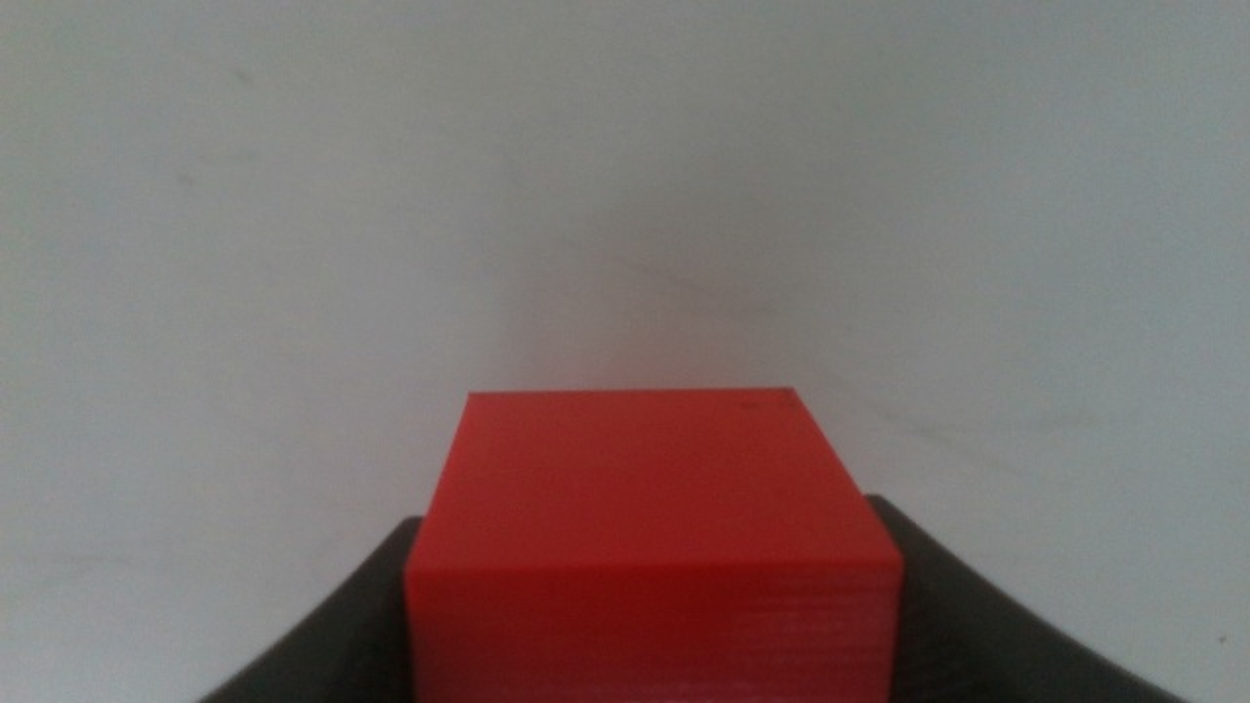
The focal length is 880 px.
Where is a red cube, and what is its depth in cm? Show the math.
Location: (657, 563)
Opposite edges: (415, 545), (893, 545)
Span in pixels = 893 - 415 = 478 px
Real span ≈ 5.2 cm
Depth = focal length * real span / span in pixels = 880 * 5.2 / 478 = 9.6 cm
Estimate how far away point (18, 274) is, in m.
0.152
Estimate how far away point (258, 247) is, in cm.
15.2
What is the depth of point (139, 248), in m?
0.152
